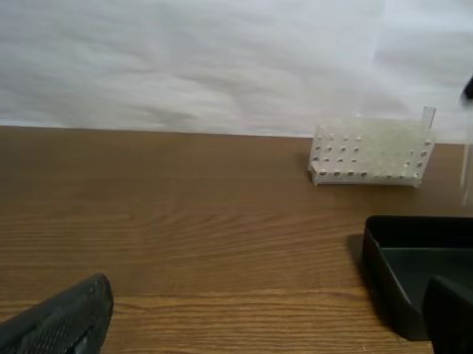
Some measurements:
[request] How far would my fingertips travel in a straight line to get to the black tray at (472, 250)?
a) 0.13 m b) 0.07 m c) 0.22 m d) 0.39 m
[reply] d
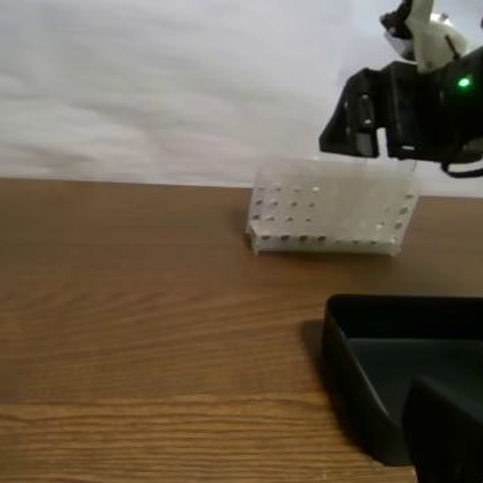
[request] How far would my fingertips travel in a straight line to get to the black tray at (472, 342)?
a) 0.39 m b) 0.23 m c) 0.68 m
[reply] a
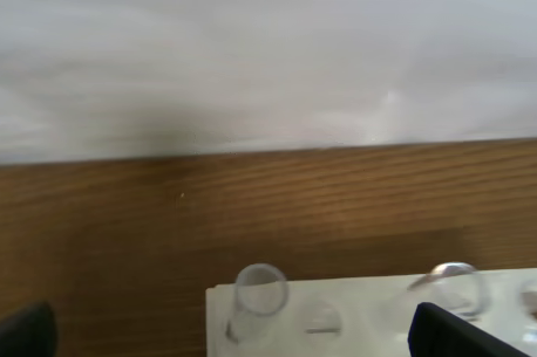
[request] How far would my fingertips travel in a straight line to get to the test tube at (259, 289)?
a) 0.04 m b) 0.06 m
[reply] b
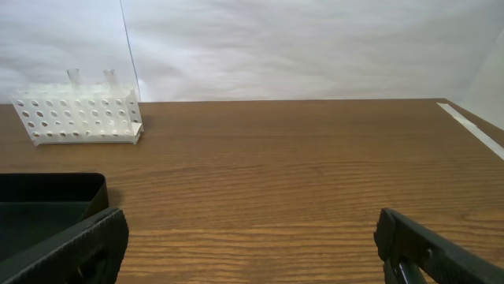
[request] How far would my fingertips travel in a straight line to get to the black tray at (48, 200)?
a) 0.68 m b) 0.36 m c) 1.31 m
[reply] b
